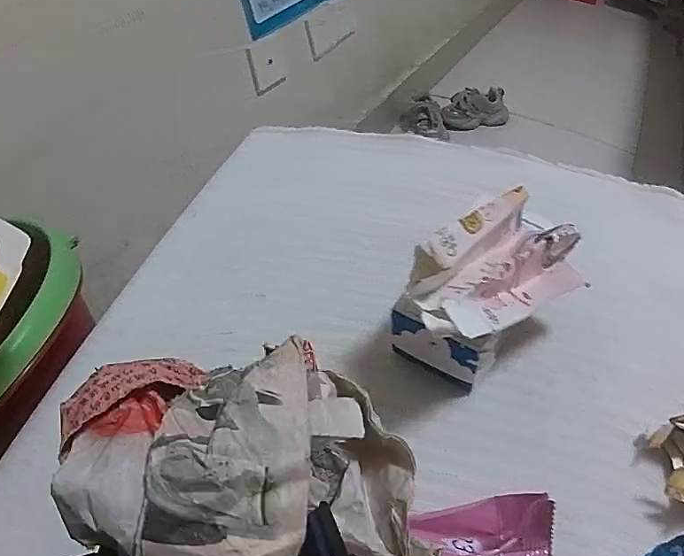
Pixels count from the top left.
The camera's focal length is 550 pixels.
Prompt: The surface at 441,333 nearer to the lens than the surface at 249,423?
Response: no

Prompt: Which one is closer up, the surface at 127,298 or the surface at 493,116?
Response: the surface at 127,298

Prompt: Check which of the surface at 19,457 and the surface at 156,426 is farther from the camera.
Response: the surface at 19,457

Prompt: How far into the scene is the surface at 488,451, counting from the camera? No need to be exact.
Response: 249 mm

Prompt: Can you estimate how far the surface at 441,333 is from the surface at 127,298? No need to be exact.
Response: 215 mm

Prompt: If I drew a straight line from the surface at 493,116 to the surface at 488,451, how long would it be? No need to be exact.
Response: 1192 mm

